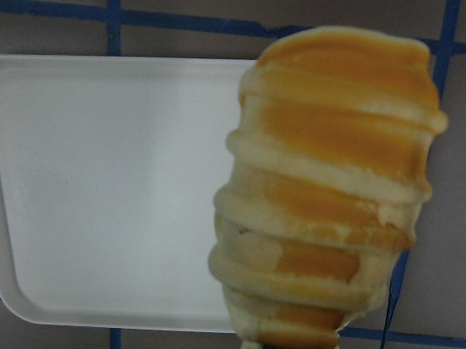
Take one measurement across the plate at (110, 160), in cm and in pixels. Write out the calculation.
True size ≈ 22.3 cm
Edge pixels: (112, 326), (120, 57)
Apparent size = sqrt((120 - 112)^2 + (326 - 57)^2) = 269 px
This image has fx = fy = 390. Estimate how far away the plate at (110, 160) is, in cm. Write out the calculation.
Distance = focal length * true size / apparent size = 390 * 22.3 / 269 = 32.3 cm
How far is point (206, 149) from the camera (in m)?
0.302
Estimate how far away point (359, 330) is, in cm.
34.4
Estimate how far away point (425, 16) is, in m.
0.272
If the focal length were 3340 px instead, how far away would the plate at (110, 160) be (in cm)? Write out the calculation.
Distance = focal length * true size / apparent size = 3340 * 22.3 / 269 = 276.9 cm
